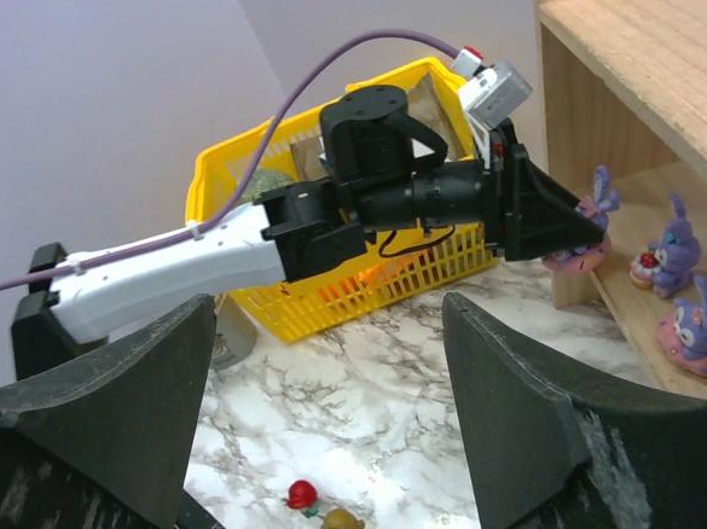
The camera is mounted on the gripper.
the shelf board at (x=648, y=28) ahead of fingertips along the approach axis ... 230mm
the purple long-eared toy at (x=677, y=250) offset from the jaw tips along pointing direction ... 154mm
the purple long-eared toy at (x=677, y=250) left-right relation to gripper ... right
